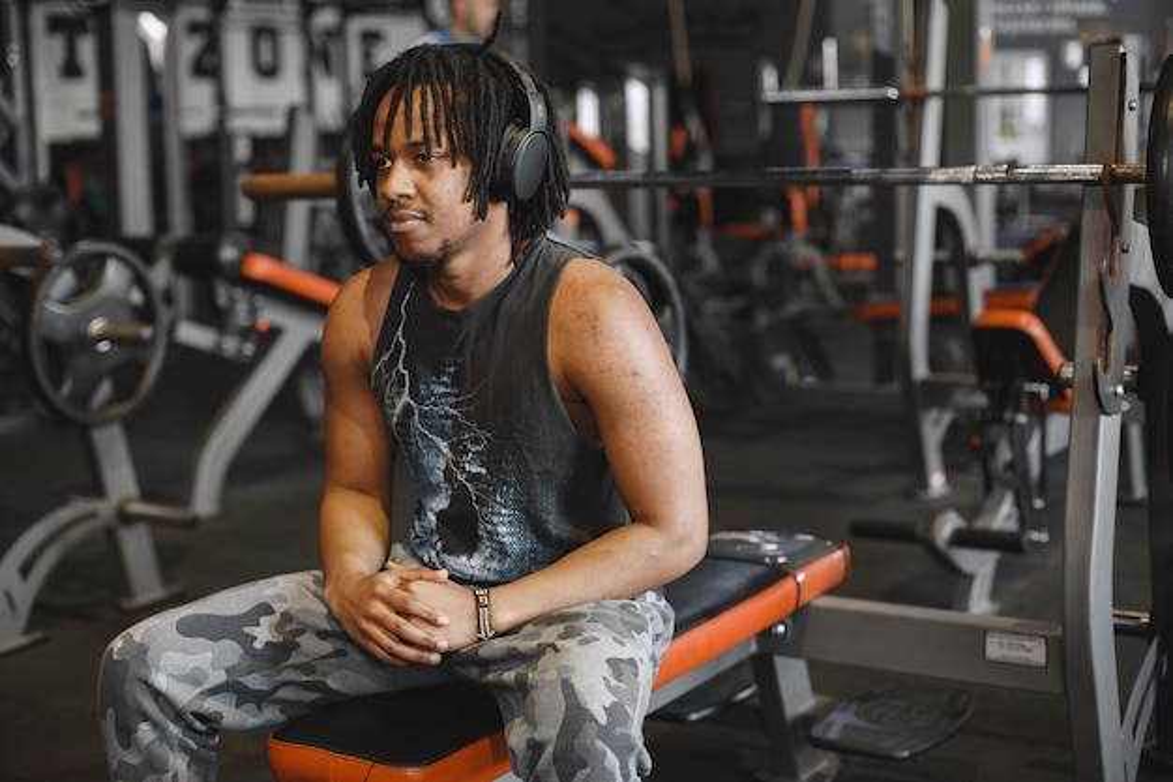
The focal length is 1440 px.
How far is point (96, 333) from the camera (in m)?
2.963
